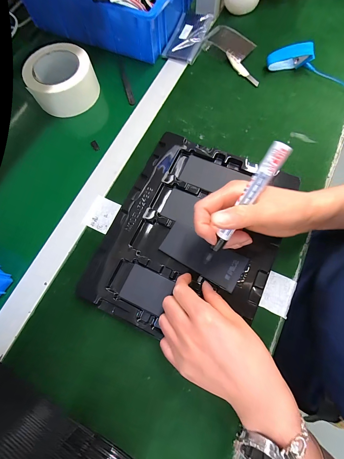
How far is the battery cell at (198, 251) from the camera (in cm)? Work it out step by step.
Edge pixels: (165, 236), (239, 277)
Real span ≈ 11.1 cm
Span in the image = √((239 - 165)² + (277 - 236)²) = 85 px
Focal length ≈ 230 px
Distance from the camera = focal length × real span / span in the image = 230 × 11.1 / 85 = 30.0 cm
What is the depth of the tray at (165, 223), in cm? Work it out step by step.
Edge pixels: (241, 157), (149, 332)
Real span ≈ 27.1 cm
Span in the image = √((241 - 149)² + (332 - 157)²) = 198 px
Distance from the camera = focal length × real span / span in the image = 230 × 27.1 / 198 = 31.5 cm
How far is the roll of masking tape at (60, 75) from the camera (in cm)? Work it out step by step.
Edge pixels: (23, 80), (98, 80)
Real span ≈ 13.0 cm
Span in the image = 98 - 23 = 75 px
Distance from the camera = focal length × real span / span in the image = 230 × 13.0 / 75 = 39.9 cm
